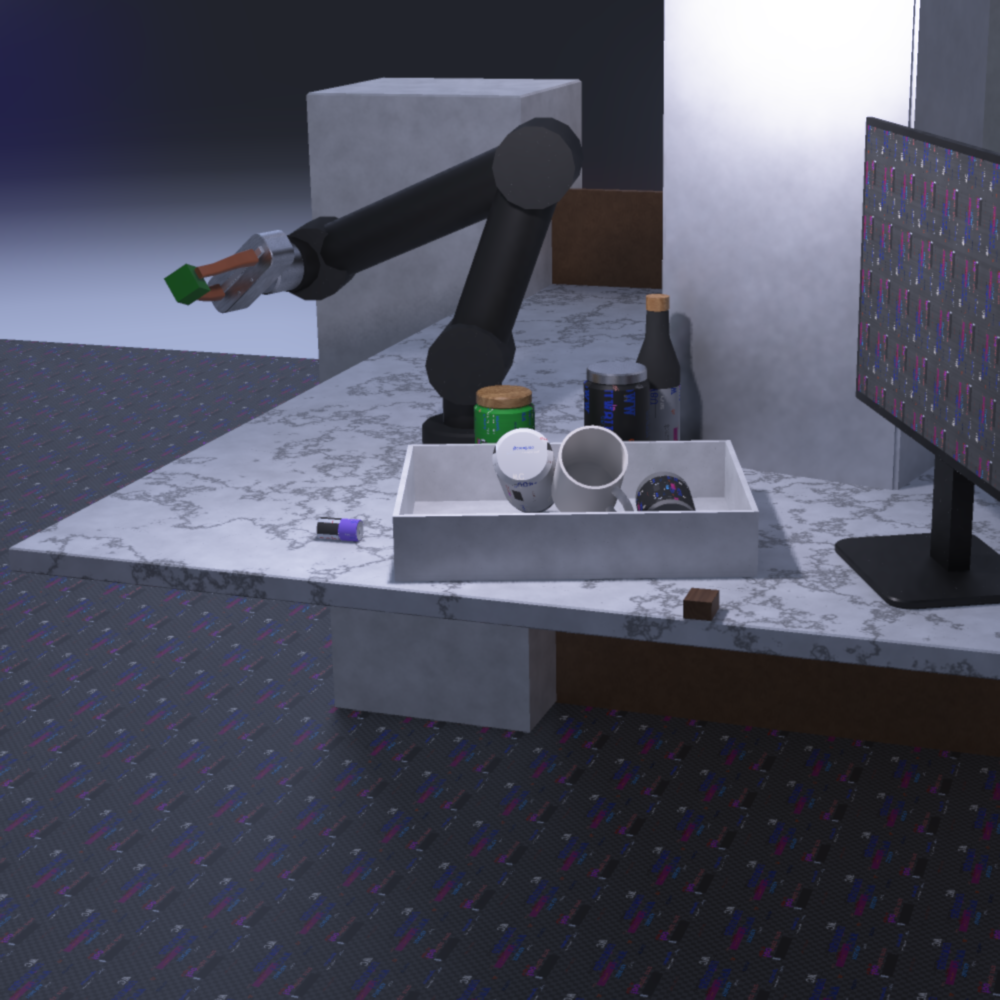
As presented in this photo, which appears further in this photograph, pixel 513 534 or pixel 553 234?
pixel 553 234

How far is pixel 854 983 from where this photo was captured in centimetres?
298.9

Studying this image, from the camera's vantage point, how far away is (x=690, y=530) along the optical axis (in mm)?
2089

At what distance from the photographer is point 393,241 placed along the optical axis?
2.687 m

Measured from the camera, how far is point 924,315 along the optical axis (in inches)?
81.69

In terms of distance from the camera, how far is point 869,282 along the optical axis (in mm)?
2248

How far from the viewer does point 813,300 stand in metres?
2.404

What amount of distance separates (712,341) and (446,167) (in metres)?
1.283

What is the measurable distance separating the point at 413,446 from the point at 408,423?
41.0 centimetres

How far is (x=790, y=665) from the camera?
387.7 centimetres

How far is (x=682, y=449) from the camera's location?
2367 millimetres

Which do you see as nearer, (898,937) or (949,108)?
(949,108)

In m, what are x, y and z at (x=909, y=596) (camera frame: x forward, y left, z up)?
(2.005, -0.430, -0.101)

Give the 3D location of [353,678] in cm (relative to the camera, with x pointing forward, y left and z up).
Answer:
(403.7, 31.0, -37.7)

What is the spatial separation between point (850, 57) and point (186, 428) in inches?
171.11

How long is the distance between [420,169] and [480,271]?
3.854 feet

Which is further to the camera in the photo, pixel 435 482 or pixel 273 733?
pixel 273 733
